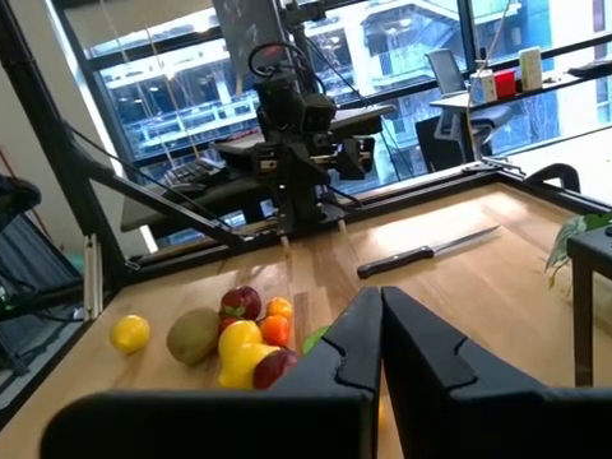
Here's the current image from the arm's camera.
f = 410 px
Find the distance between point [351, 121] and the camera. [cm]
around 112.7 centimeters
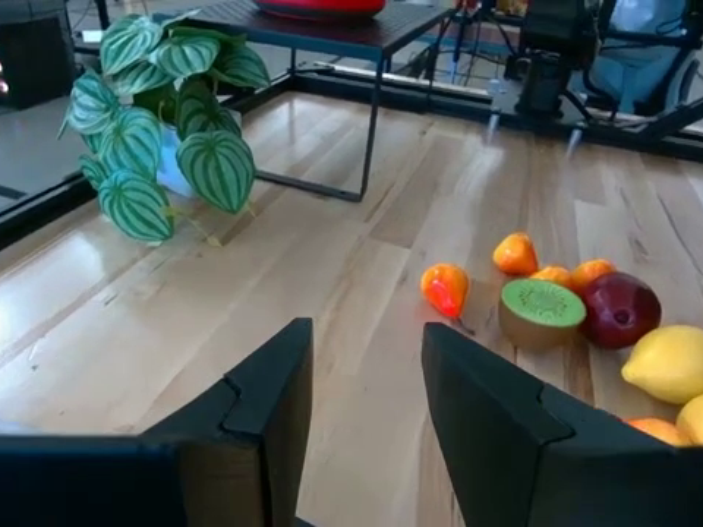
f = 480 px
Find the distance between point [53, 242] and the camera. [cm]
around 35.0 centimeters
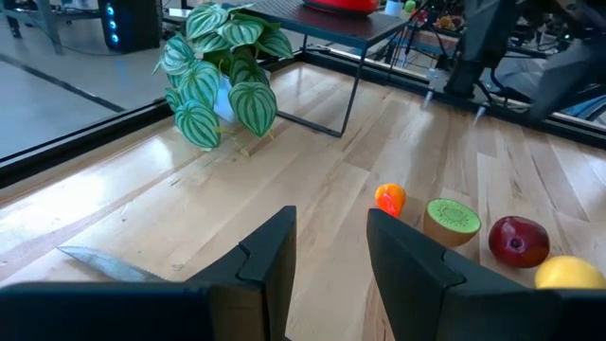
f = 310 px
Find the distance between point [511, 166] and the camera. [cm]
around 47.2 centimeters
